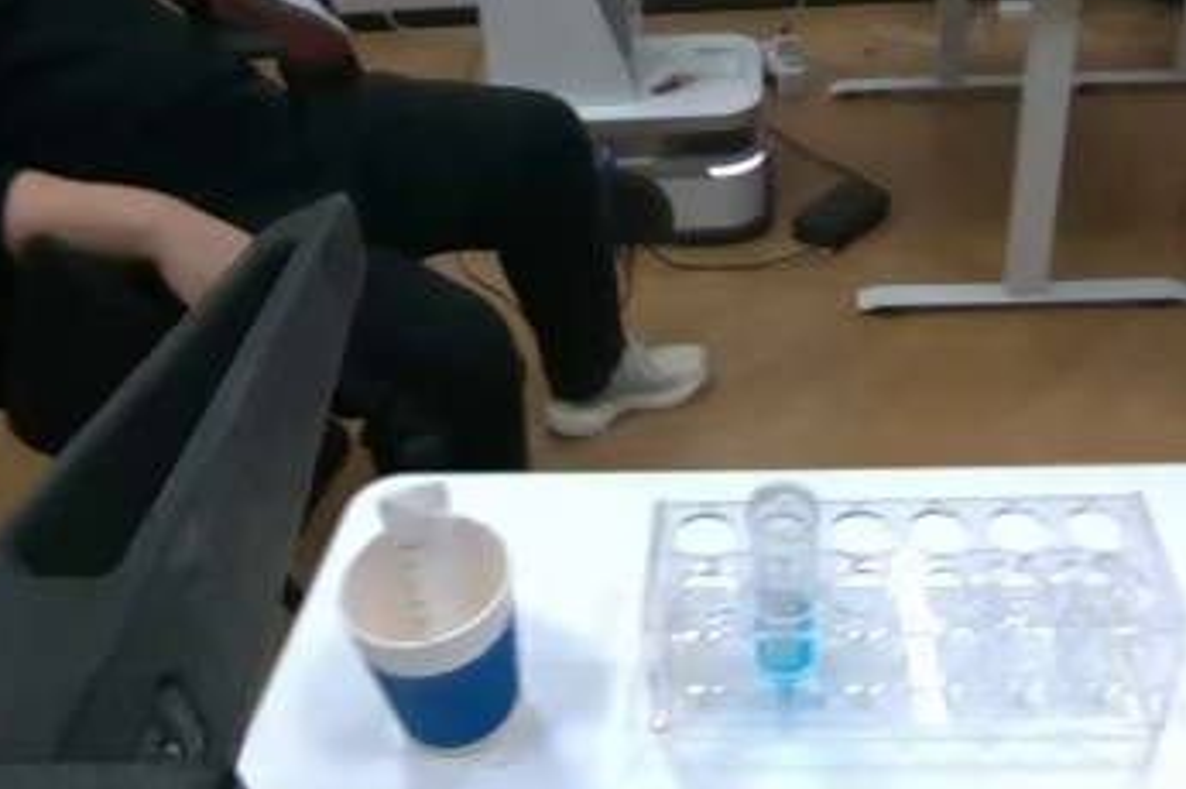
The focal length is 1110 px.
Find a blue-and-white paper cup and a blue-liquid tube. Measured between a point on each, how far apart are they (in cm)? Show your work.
Blue-and-white paper cup: at (426, 595), depth: about 49.8 cm
Blue-liquid tube: at (783, 505), depth: about 47.2 cm
Difference in the image plane: about 16.5 cm
Depth difference = 49.8 - 47.2 = 2.6 cm
Distance = sqrt(difference in the image plane^2 + depth difference^2) = sqrt(16.5^2 + 2.6^2) = 16.7 cm
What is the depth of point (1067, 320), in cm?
196.3
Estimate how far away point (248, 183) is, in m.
1.217
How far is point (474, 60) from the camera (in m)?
3.252
